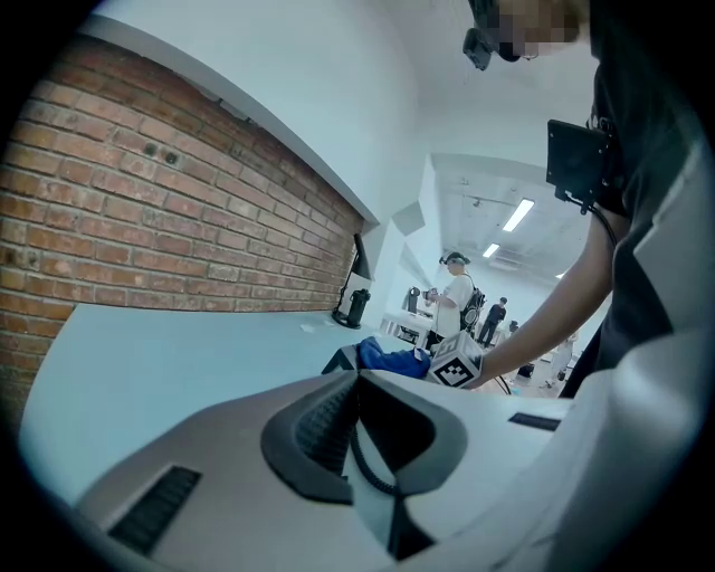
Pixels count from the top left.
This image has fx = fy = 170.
Not the pixel distance, the real one: how far is the spot at [407, 194] from the spot at [289, 244]?
A) 151.2 centimeters
B) 87.9 centimeters
B
Which object, the spot at [511, 235] or the spot at [305, 190], has more distance to the camera?
A) the spot at [511, 235]
B) the spot at [305, 190]
A
Distance between the spot at [353, 148] and the spot at [305, 190] please
A) 31.4 centimeters
B) 51.8 centimeters
C) 140.7 centimeters
D) 85.3 centimeters
A
Which is nearer in depth, the spot at [340, 282] or the spot at [289, 244]?
A) the spot at [289, 244]
B) the spot at [340, 282]
A
Of the spot at [213, 183] and the spot at [407, 194], which sits deeper in the scene?
A) the spot at [407, 194]
B) the spot at [213, 183]
A
need distance the spot at [340, 282] to the spot at [511, 235]
A) 716.6 centimeters
B) 506.6 centimeters
B
Give me the range from the camera to the spot at [353, 148].
A) 67.8 centimeters
B) 159.0 centimeters
C) 103.8 centimeters
D) 44.3 centimeters
A
